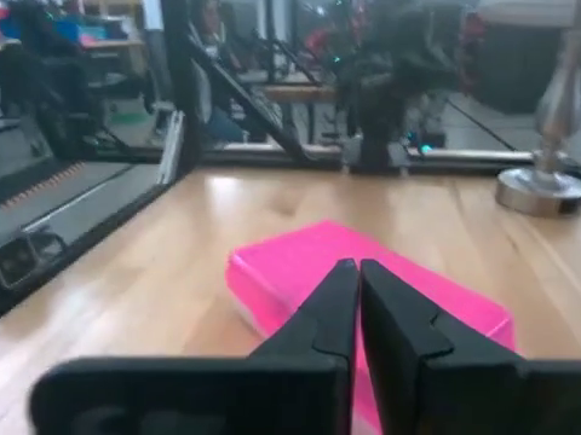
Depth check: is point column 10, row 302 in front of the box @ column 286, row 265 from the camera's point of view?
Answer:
no
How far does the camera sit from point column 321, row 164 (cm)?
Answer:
75.4 cm
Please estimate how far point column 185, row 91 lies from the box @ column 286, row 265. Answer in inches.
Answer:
20.8 in
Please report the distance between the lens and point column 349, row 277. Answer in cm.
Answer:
9.3 cm
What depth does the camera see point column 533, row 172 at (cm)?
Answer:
57.2 cm
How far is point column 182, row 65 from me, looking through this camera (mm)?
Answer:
719 mm
